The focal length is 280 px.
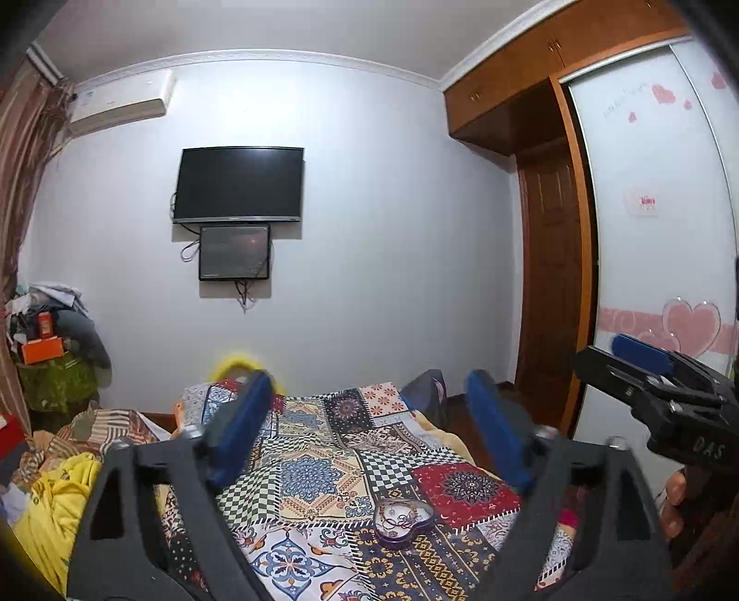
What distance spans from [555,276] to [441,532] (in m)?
1.96

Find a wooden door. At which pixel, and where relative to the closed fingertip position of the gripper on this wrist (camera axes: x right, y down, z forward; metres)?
(550,287), offset (1.330, -0.115, 1.668)

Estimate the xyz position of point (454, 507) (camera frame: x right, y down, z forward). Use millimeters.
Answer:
(145, 362, 376)

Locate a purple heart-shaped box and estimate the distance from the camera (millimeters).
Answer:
[404,520], 345 millimeters

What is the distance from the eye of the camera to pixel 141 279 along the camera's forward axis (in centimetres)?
121.1

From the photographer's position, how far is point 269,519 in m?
0.33

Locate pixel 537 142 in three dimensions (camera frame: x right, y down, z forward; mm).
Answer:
(1280, -1192, 1653)

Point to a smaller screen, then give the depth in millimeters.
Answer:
[234,252], 1343 millimeters

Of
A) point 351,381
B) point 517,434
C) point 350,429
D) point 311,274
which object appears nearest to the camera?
point 517,434

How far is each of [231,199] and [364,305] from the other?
0.97m

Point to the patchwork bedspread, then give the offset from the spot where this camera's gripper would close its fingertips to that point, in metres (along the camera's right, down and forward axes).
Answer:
(324, 463), offset (-0.095, 0.304, 0.379)

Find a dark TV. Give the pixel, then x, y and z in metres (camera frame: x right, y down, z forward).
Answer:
[239, 185], at (-0.699, -0.600, 1.316)

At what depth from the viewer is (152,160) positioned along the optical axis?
115.7 centimetres

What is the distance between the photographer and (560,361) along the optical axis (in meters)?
1.69

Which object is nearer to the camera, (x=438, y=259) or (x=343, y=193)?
(x=343, y=193)

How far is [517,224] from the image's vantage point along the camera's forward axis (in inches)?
81.66

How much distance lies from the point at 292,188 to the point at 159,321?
1.06 meters

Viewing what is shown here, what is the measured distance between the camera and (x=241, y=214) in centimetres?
133.6

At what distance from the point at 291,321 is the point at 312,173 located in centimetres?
86.3

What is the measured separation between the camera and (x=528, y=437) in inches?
3.12

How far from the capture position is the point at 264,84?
134.4 centimetres

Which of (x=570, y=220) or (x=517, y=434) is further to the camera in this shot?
(x=570, y=220)
